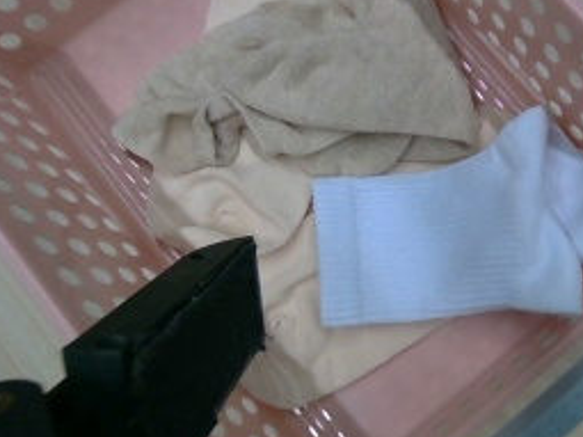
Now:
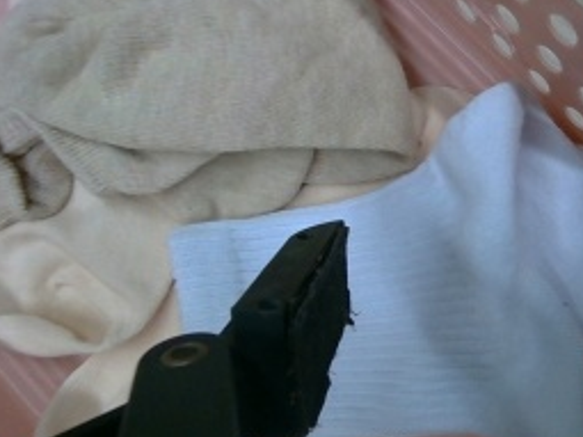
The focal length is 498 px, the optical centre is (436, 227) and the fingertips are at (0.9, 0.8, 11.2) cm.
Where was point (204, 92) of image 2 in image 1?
[352, 94]
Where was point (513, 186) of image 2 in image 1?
[542, 165]
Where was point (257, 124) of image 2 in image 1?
[385, 116]
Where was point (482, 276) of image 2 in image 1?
[519, 216]
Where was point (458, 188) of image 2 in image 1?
[510, 164]
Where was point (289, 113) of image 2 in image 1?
[405, 111]
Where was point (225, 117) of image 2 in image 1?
[365, 110]
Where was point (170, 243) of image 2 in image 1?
[313, 188]
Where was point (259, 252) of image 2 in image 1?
[369, 200]
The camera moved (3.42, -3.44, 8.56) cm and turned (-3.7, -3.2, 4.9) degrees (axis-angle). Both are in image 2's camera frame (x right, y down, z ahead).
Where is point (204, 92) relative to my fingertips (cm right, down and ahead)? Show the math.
In image 1: (352, 94)
Lens distortion: small
Corrected for the turn = (352, 94) rotated by (3.7, 3.2, -4.9) degrees = (367, 67)
Parallax in x = 367 − 204 = 163 px
Pixels from centre = 367 − 436 = -69 px
Depth = (focal length × move right − pixels from centre × move ahead) ÷ parallax = (498 × 3.42 − (-69) × 8.56) ÷ 163 = (1703.16 − (-590.64)) ÷ 163 = 2293.8 ÷ 163 = 14.1 cm
Right of the camera = (x − centre x) × depth ÷ focal length = (204 − 436) × 14.1 ÷ 498 = -6.6 cm
Down from the camera = (y − centre y) × depth ÷ focal length = (92 − 227) × 14.1 ÷ 498 = -3.8 cm
From the fingertips = (right, down, depth) − fingertips = (-6.6, -3.8, 14.1) − (0.9, 0.8, 11.2) = (-7.5, -4.6, 2.9) cm
Would the fingertips close on that exact spot? no
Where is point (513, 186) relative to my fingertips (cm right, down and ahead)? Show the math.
In image 1: (542, 165)
Lens distortion: small
Corrected for the turn = (542, 165) rotated by (3.7, 3.2, -4.9) degrees = (566, 121)
Parallax in y = 121 − 186 = -65 px
Pixels from centre = 121 − 227 = -106 px
Depth = (focal length × move down − pixels from centre × move ahead) ÷ parallax = (498 × (-3.44) − (-106) × 8.56) ÷ (-65) = (-1713.12 − (-907.36)) ÷ (-65) = -805.76 ÷ (-65) = 12.4 cm
Right of the camera = (x − centre x) × depth ÷ focal length = (513 − 436) × 12.4 ÷ 498 = 1.9 cm
Down from the camera = (y − centre y) × depth ÷ focal length = (186 − 227) × 12.4 ÷ 498 = -1.0 cm
From the fingertips = (right, down, depth) − fingertips = (1.9, -1.0, 12.4) − (0.9, 0.8, 11.2) = (1.0, -1.8, 1.2) cm
Would the fingertips close on that exact spot? no
